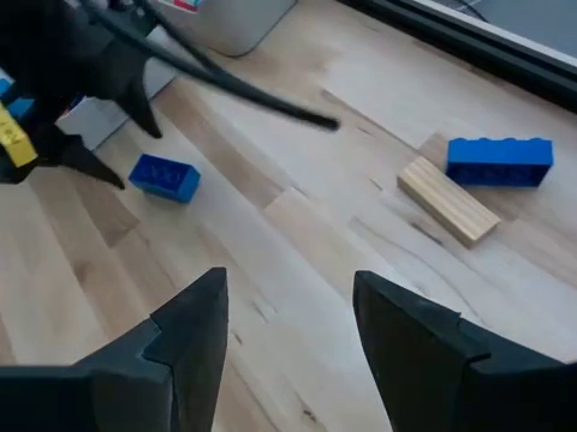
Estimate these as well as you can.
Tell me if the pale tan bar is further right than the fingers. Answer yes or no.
yes
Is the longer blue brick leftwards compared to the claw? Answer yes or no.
no
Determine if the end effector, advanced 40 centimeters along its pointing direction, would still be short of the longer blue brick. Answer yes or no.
no
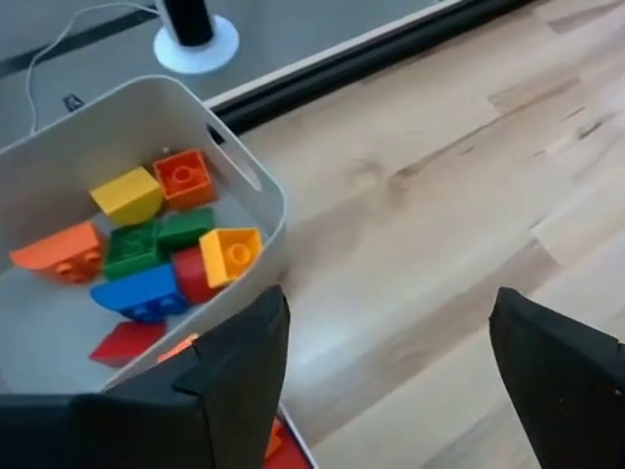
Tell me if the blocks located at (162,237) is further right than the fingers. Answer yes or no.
no
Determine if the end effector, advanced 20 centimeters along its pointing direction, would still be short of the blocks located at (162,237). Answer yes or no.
no
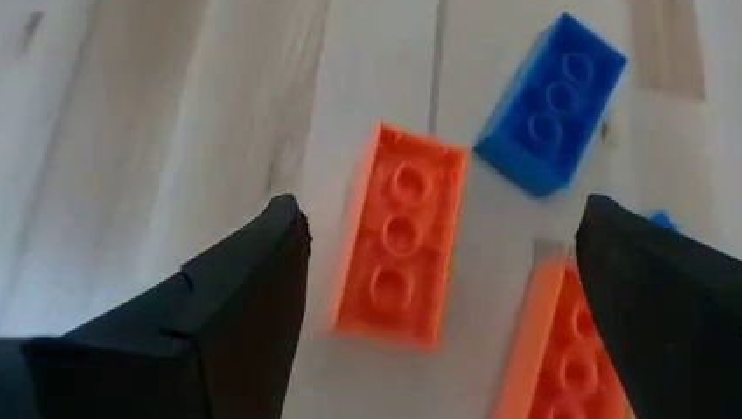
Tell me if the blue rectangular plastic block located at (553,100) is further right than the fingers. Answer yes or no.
yes
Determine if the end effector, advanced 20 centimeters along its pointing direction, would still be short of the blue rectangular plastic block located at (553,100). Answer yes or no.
no
